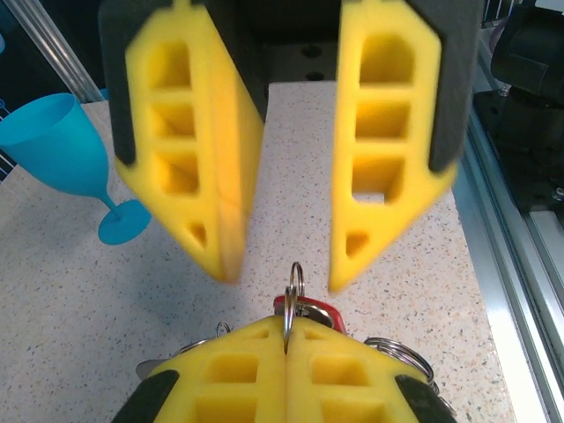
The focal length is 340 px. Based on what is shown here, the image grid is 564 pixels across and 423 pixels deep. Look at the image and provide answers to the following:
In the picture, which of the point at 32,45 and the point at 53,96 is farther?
the point at 32,45

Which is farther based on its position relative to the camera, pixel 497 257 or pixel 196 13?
pixel 497 257

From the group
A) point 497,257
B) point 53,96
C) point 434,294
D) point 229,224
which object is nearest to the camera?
point 229,224

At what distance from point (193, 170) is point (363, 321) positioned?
26.1 centimetres

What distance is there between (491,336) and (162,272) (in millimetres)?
326

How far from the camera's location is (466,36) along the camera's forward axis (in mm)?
64

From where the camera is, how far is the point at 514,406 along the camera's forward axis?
0.809 ft

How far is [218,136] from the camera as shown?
8.0cm

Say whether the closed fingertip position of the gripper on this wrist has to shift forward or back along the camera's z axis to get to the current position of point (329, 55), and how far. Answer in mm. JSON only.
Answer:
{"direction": "forward", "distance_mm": 23}

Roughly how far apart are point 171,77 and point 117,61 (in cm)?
1.2

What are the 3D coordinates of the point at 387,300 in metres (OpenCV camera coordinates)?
(0.096, 0.082, 0.311)

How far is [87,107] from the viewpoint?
70.5cm

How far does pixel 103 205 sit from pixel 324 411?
1.656 ft

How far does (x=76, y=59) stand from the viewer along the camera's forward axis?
0.709 metres

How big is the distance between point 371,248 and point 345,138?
0.024 metres

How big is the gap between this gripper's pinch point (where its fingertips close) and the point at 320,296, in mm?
243

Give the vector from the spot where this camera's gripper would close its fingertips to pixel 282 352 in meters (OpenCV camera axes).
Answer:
(-0.001, -0.005, -0.022)

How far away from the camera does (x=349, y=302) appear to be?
1.041 ft

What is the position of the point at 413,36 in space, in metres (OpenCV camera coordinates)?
(0.025, -0.034, 0.065)

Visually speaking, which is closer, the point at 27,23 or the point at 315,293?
the point at 315,293

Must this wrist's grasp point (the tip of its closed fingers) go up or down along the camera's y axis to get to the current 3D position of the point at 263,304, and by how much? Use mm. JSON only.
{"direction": "down", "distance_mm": 57}

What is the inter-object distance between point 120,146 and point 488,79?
0.549 m

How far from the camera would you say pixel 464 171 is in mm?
400

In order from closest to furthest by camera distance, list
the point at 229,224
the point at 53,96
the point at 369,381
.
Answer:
1. the point at 369,381
2. the point at 229,224
3. the point at 53,96

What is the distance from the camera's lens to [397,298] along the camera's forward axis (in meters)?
0.310

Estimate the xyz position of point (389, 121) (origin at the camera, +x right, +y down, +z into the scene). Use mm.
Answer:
(23, -19, 73)

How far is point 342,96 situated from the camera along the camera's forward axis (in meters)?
0.070
